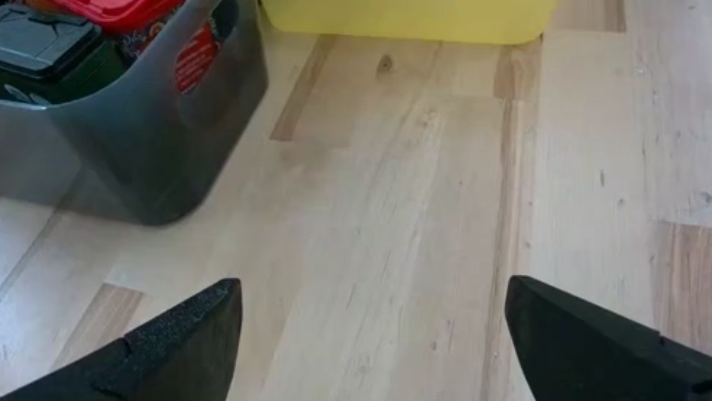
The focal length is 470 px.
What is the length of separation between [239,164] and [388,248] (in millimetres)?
90

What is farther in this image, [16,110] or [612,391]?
[16,110]

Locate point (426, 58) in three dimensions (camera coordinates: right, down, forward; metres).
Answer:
(0.039, -0.080, 0.271)

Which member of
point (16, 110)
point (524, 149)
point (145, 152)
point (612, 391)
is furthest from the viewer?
point (524, 149)

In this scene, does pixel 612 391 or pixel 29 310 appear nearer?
pixel 612 391

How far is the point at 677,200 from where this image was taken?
20.0 centimetres

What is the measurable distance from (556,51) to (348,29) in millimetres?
119

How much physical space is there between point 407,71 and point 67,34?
167 millimetres

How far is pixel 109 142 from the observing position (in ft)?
0.561

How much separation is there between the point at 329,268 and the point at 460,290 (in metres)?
0.053

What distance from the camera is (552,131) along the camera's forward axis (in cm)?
22.9

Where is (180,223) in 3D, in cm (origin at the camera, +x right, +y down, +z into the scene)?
(-8.3, 1.1, 21.6)

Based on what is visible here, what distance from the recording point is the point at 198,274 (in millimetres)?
198

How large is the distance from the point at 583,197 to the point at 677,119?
69mm

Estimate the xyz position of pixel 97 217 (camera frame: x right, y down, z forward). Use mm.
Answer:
(-126, 8, 221)

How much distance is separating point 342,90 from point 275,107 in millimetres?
38

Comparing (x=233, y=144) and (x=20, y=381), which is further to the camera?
(x=233, y=144)

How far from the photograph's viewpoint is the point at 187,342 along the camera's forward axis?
0.074 meters

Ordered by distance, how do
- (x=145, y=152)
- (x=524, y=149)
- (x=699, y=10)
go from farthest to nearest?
(x=699, y=10)
(x=524, y=149)
(x=145, y=152)

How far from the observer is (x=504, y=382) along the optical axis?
0.529 feet

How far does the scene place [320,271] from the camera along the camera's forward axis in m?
0.194

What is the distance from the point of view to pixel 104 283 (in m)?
0.199

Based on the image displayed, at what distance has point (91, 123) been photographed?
0.162m
